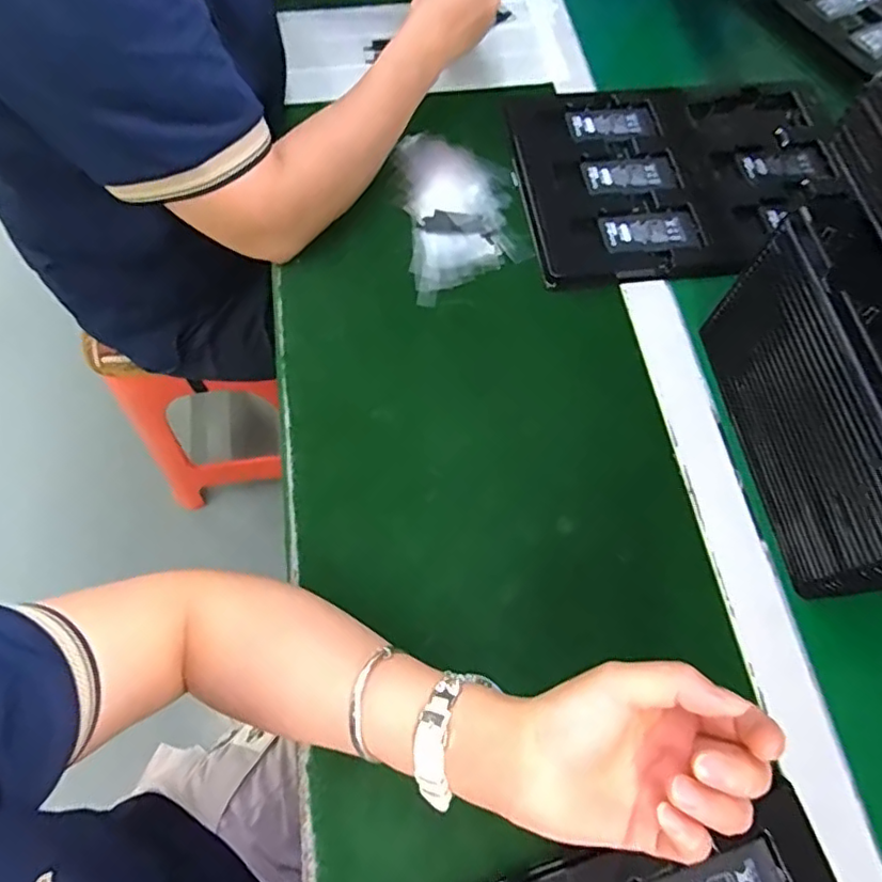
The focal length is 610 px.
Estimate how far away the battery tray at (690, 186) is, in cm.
58.1
